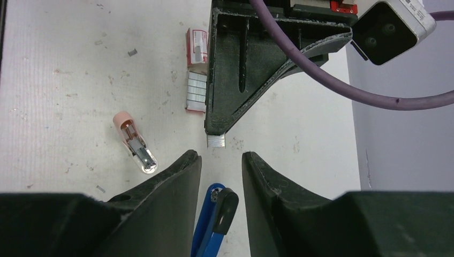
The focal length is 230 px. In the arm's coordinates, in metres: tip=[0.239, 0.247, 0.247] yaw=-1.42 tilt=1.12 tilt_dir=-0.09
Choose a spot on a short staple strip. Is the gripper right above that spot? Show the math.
Short staple strip: pixel (216, 141)
Spot straight below the gripper: (154, 165)
Gap right in the picture ≈ 0.000 m
Gap up in the picture ≈ 0.011 m
Picture right, in the arm's axes = (cos(yaw), sin(yaw)) = (cos(-1.42), sin(-1.42)) = (0.150, -0.989)
Picture up, in the arm's axes = (-sin(yaw), cos(yaw)) = (0.989, 0.150)
Move = gap right × picture right + gap up × picture up = 0.000 × (0.150, -0.989) + 0.011 × (0.989, 0.150) = (0.011, 0.002) m
Target = tip + move = (0.239, 0.247) + (0.011, 0.002) = (0.250, 0.249) m
Distance to move = √(0.011² + 0.002²) = 0.011 m
Lined up (within 0.02 m)? 0.011 < 0.02, so yes
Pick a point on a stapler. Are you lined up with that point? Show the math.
Stapler: pixel (207, 225)
Spot straight below the gripper: (154, 165)
Gap right in the picture ≈ 0.089 m
Gap up in the picture ≈ -0.094 m
Picture right, in the arm's axes = (cos(yaw), sin(yaw)) = (cos(-1.42), sin(-1.42)) = (0.150, -0.989)
Picture up, in the arm's axes = (-sin(yaw), cos(yaw)) = (0.989, 0.150)
Move = gap right × picture right + gap up × picture up = 0.089 × (0.150, -0.989) + (-0.094) × (0.989, 0.150) = (-0.080, -0.102) m
Target = tip + move = (0.239, 0.247) + (-0.080, -0.102) = (0.159, 0.145) m
Distance to move = √((-0.080)² + (-0.102)²) = 0.130 m
Lined up (within 0.02 m)? 0.130 ≥ 0.02, so no
